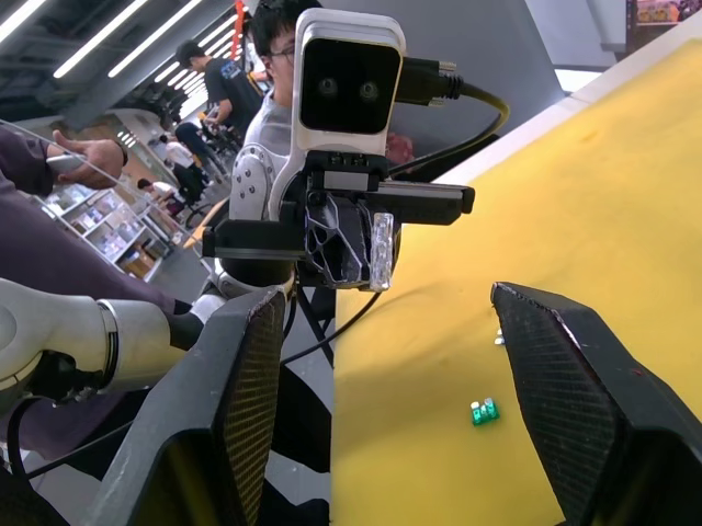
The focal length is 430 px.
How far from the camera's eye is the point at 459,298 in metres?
0.396

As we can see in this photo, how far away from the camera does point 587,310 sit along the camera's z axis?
0.252 ft

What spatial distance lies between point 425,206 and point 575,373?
0.132 metres

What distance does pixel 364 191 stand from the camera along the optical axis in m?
0.184

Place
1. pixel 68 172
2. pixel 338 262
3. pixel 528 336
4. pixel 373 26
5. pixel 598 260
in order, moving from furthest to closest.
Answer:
pixel 68 172 → pixel 598 260 → pixel 373 26 → pixel 338 262 → pixel 528 336

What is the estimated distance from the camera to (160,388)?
0.065 metres

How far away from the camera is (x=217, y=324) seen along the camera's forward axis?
0.077 metres

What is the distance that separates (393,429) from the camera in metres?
0.325

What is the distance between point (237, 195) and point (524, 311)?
10.30 inches

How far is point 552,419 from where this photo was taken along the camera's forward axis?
7.6 centimetres

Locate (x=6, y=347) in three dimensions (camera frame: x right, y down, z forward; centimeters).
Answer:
(-19.1, 4.7, 23.4)

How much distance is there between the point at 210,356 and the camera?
0.069 m

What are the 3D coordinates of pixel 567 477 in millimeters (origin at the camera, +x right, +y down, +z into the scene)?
(36, 36, 70)

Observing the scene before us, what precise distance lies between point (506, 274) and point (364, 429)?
0.594 ft

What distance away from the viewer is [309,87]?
0.605 feet

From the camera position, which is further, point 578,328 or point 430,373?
point 430,373

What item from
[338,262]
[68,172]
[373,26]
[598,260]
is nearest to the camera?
[338,262]

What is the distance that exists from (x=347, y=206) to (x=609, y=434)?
0.109 meters

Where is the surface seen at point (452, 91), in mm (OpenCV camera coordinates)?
(51, -86, 215)

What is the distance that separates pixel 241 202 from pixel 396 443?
0.686 feet

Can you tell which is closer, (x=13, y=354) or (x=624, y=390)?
(x=624, y=390)

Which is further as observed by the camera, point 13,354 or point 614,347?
point 13,354

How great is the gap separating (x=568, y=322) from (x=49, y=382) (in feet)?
0.985
